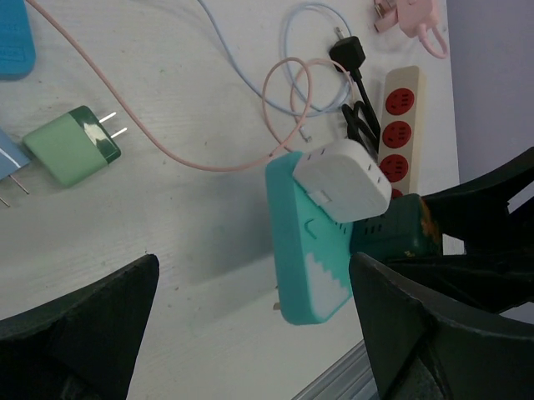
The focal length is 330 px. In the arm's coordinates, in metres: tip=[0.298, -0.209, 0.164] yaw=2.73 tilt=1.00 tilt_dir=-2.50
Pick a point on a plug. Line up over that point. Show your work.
Plug: pixel (73, 145)
Where the gripper would land: (146, 228)
Error right in the image ~ -0.056 m
Error up in the image ~ 0.060 m
Image right, in the arm's axes = (cos(yaw), sin(yaw)) = (cos(2.73), sin(2.73)) = (-0.916, 0.400)
Image up, in the arm's axes = (-sin(yaw), cos(yaw)) = (-0.400, -0.916)
Move = error right * image right + error up * image up = -0.056 * (-0.916, 0.400) + 0.060 * (-0.400, -0.916) = (0.027, -0.077) m
Target = tip + move = (0.298, -0.209) + (0.027, -0.077) = (0.325, -0.286) m
Distance to move = sqrt(0.027**2 + (-0.077)**2) = 0.082 m
Lined up before moving (within 0.02 m)? 0.082 >= 0.02, so no
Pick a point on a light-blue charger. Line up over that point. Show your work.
Light-blue charger: pixel (312, 243)
Where the gripper would land: (146, 228)
Error right in the image ~ 0.087 m
Error up in the image ~ -0.008 m
Image right, in the arm's axes = (cos(yaw), sin(yaw)) = (cos(2.73), sin(2.73)) = (-0.916, 0.400)
Image up, in the arm's axes = (-sin(yaw), cos(yaw)) = (-0.400, -0.916)
Move = error right * image right + error up * image up = 0.087 * (-0.916, 0.400) + (-0.008) * (-0.400, -0.916) = (-0.076, 0.042) m
Target = tip + move = (0.298, -0.209) + (-0.076, 0.042) = (0.222, -0.167) m
Distance to move = sqrt((-0.076)**2 + 0.042**2) = 0.087 m
Lined up before moving (within 0.02 m)? 0.087 >= 0.02, so no
